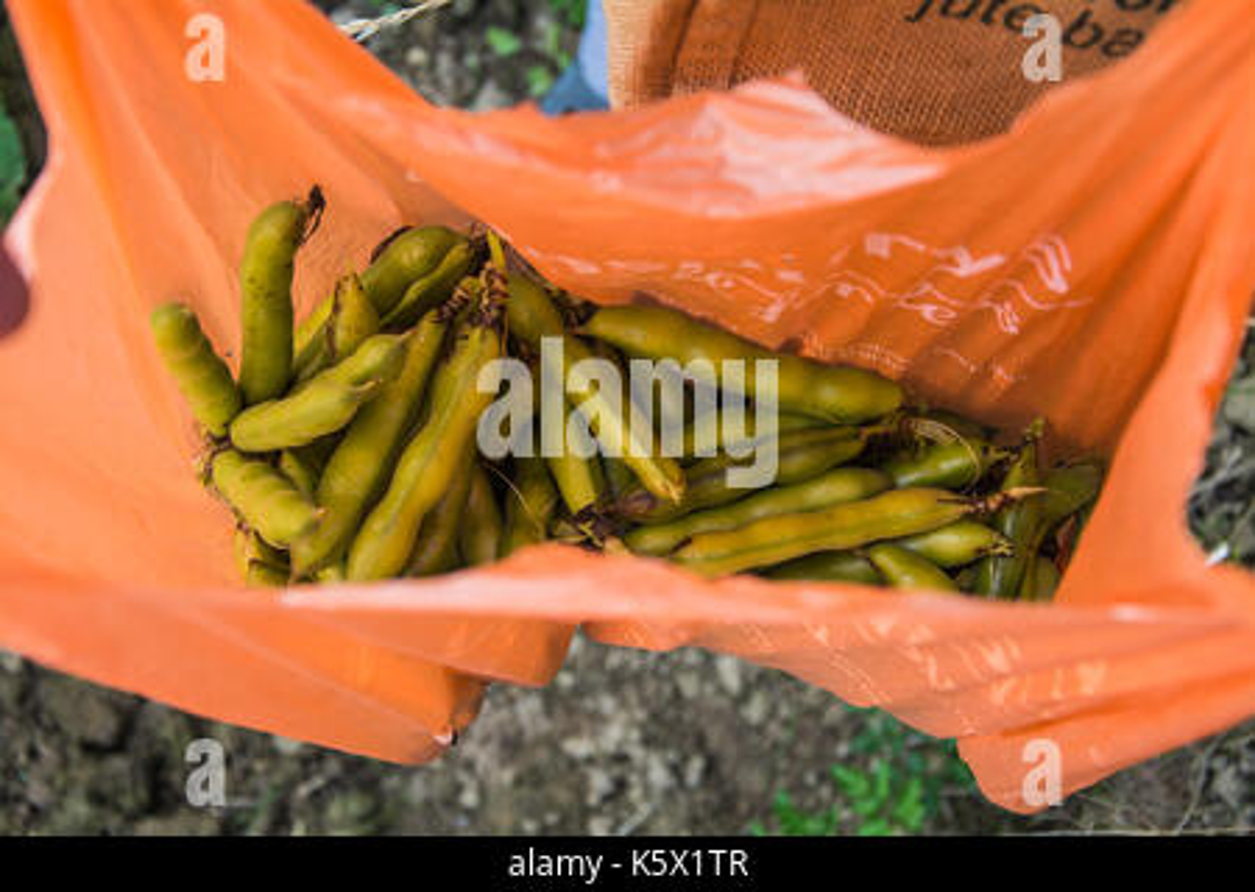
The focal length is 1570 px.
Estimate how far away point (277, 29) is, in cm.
55.1
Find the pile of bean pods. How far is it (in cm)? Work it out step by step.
Location: (436, 500)
Edges: (168, 366), (1080, 517)
Apparent size = sqrt((1080 - 168)^2 + (517 - 366)^2) = 924 px
True size ≈ 35.4 cm
Depth = focal length * true size / apparent size = 1570 * 35.4 / 924 = 60.1 cm
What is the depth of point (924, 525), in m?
0.602
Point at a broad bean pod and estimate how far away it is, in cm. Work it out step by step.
Location: (835, 528)
Edges: (673, 558), (1038, 491)
Apparent size = sqrt((1038 - 673)^2 + (558 - 491)^2) = 371 px
True size ≈ 14.1 cm
Depth = focal length * true size / apparent size = 1570 * 14.1 / 371 = 59.7 cm
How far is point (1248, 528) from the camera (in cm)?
80.8
